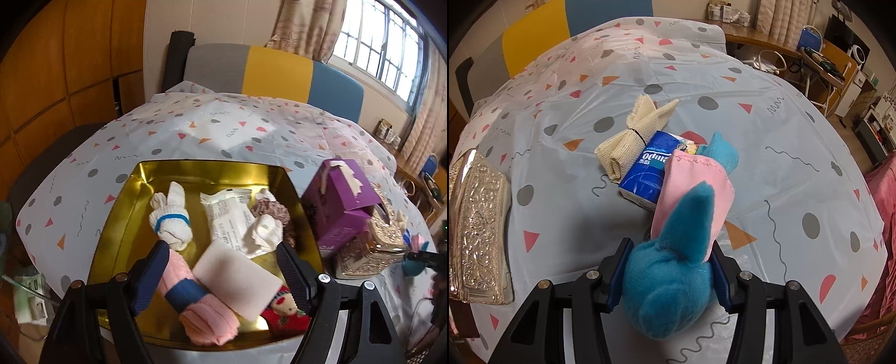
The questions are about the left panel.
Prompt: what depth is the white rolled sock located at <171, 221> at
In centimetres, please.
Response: roughly 20.5 centimetres

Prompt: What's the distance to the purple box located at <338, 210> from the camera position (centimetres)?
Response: roughly 16.8 centimetres

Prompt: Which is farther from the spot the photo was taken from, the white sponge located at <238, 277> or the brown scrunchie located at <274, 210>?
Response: the brown scrunchie

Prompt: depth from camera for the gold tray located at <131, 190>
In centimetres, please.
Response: roughly 26.8 centimetres

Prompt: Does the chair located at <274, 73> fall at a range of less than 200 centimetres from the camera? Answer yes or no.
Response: yes

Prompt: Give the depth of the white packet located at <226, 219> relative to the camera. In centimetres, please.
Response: roughly 23.2 centimetres

